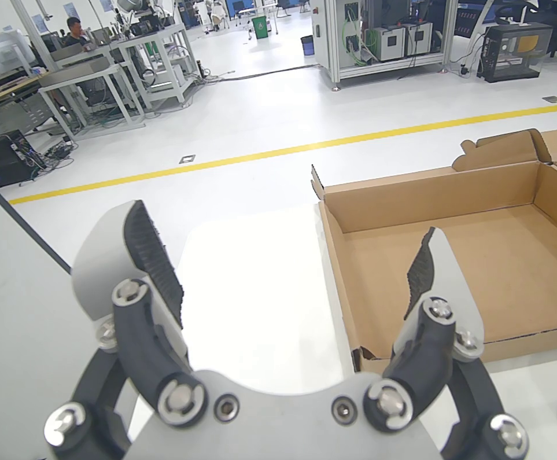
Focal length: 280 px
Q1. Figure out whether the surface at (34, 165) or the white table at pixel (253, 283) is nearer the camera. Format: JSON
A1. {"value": "white table at pixel (253, 283)"}

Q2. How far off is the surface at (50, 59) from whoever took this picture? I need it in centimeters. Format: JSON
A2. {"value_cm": 311.1}

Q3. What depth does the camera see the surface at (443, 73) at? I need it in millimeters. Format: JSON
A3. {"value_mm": 2634}

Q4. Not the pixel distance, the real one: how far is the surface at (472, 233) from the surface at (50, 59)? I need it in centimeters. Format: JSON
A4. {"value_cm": 459.7}

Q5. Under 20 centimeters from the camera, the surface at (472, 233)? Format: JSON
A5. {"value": false}

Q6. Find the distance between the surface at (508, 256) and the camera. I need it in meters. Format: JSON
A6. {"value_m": 0.331}

